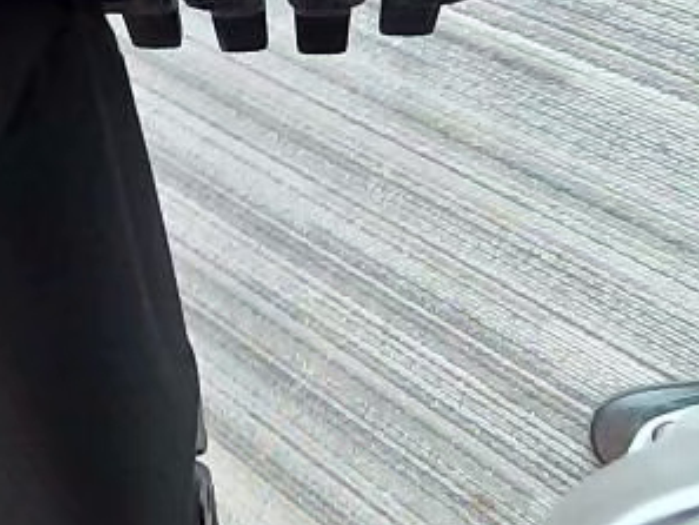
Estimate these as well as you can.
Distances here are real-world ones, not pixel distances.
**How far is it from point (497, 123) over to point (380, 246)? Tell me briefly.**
Around 0.132 meters, point to point.

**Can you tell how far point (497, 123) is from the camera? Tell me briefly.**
Roughly 0.561 meters from the viewpoint.

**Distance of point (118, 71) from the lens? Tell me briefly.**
Around 0.069 meters.

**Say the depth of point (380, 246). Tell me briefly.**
Looks like 0.582 meters.

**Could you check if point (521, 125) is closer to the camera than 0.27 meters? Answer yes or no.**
No.

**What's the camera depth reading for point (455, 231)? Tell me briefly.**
The depth is 0.568 meters.

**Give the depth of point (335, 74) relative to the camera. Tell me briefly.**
Somewhere near 0.593 meters.

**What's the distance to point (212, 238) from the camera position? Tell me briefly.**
Somewhere near 0.617 meters.

